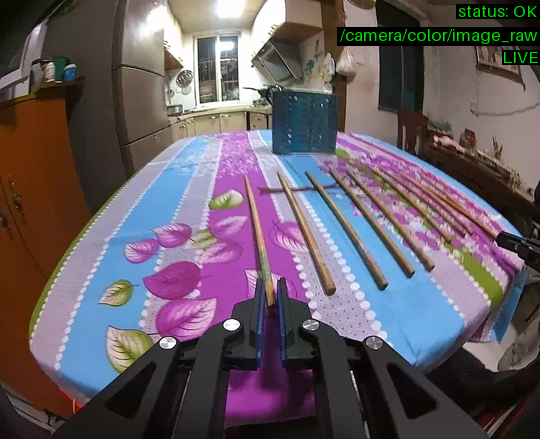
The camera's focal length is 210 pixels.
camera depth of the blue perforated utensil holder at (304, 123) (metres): 0.38
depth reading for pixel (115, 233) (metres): 0.20
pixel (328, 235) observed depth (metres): 0.19
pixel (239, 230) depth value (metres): 0.20
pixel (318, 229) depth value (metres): 0.20
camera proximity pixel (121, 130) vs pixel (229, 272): pixel (229, 272)
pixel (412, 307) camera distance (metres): 0.12
